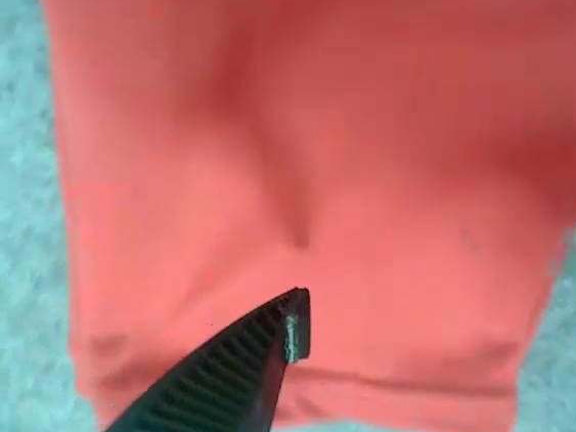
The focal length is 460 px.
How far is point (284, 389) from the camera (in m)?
0.19
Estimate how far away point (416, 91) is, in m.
0.14
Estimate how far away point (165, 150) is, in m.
0.14
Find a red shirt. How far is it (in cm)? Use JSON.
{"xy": [306, 165], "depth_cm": 14.7}
